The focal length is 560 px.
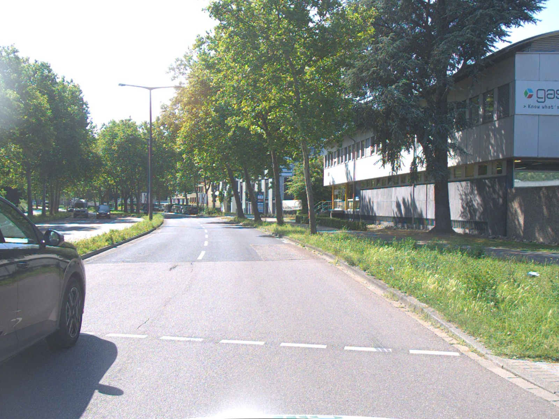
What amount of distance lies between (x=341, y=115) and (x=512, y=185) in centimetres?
1055

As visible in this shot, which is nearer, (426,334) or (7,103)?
(426,334)

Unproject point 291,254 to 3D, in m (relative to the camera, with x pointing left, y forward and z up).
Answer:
(-0.37, 17.12, -1.29)

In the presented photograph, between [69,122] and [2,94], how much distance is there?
28.3 meters

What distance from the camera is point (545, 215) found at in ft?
83.0

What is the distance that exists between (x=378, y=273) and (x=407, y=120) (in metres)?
16.4

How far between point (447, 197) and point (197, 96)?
15.0 m

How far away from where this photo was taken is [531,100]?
2672 cm

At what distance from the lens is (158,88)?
47.7m

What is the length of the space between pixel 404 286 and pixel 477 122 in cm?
2444

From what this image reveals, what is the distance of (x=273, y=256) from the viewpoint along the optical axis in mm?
16630

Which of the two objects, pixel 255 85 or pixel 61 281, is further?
pixel 255 85

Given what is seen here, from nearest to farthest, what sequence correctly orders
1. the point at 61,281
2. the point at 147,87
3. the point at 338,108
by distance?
the point at 61,281, the point at 338,108, the point at 147,87

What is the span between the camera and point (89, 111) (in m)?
66.0

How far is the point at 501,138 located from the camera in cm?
2793

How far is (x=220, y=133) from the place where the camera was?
50.9 meters

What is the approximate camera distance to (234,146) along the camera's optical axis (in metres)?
47.5

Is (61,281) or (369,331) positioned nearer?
(61,281)

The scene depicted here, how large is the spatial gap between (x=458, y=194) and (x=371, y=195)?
17.1 m

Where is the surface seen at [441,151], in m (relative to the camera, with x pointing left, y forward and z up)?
(-7.70, 27.03, 2.63)

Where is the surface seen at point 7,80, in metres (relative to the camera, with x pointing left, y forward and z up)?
(22.20, 45.58, 10.03)

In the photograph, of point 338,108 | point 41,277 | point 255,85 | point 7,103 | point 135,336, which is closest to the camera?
point 41,277

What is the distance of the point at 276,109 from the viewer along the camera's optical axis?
92.4 ft
